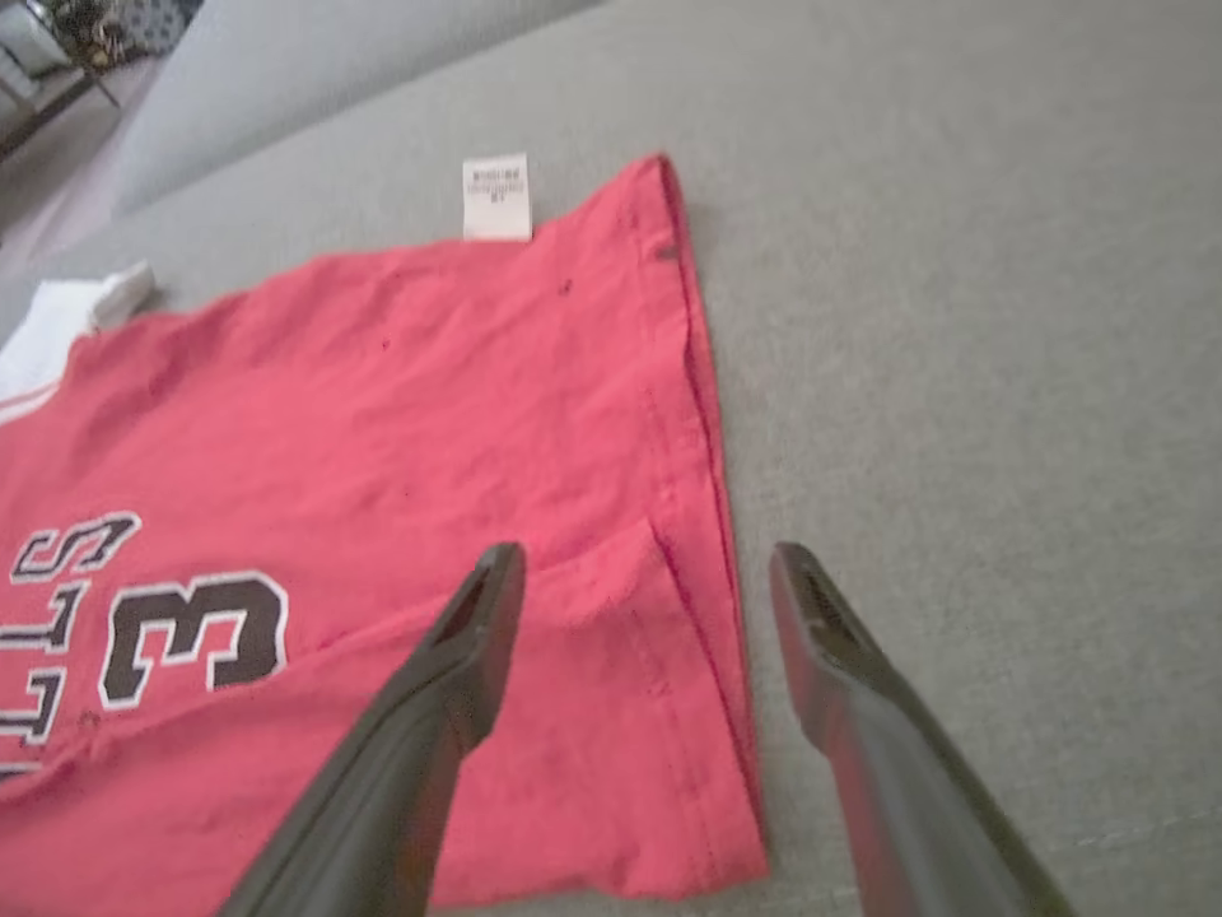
(1) Width of the white care label at 493,176 please. Roughly is fine.
Solution: 3 cm
(2) So how far away from us is the white care label at 493,176 in this picture? Roughly is fine.
Solution: 25 cm
